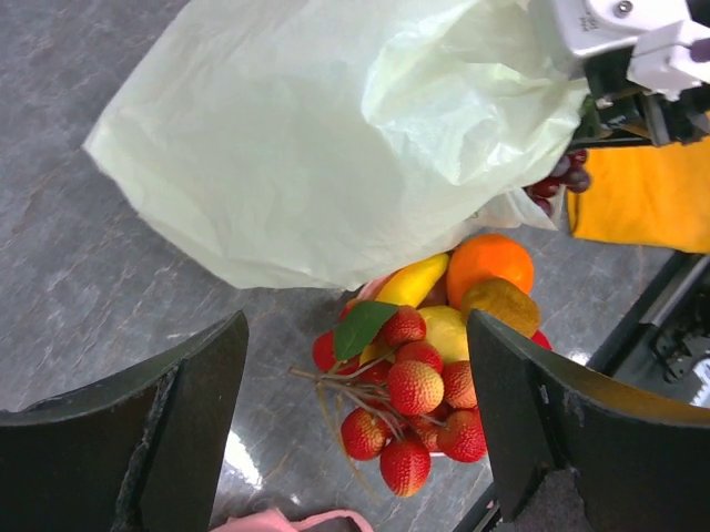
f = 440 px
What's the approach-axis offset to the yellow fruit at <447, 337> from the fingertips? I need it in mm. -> approx. 109 mm
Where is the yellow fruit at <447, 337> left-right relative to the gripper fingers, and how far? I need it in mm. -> right by 75 mm
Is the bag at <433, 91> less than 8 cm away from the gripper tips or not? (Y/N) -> N
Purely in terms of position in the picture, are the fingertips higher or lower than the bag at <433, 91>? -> lower
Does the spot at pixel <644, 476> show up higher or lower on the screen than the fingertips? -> lower
